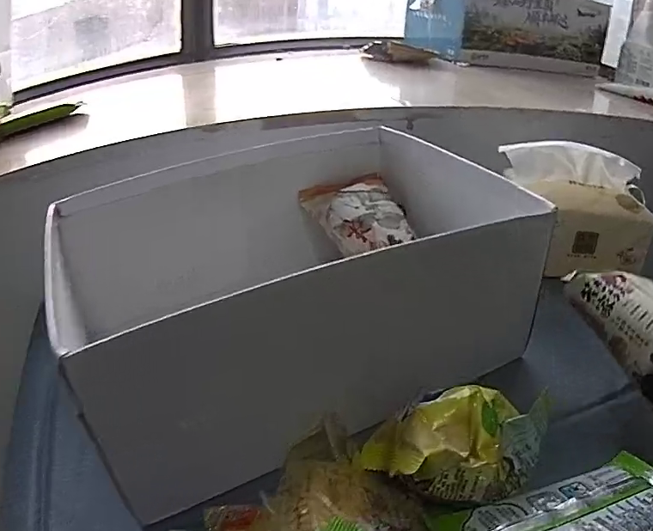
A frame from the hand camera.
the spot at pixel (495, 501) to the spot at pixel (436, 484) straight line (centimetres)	3.5
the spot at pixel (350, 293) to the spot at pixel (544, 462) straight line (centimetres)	15.5
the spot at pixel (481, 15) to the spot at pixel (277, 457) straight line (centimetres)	75.7
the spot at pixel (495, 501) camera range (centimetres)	22.6
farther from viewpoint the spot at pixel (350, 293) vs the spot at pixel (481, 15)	spot at pixel (481, 15)
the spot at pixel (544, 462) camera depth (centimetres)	27.6
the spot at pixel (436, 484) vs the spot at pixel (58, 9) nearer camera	spot at pixel (436, 484)
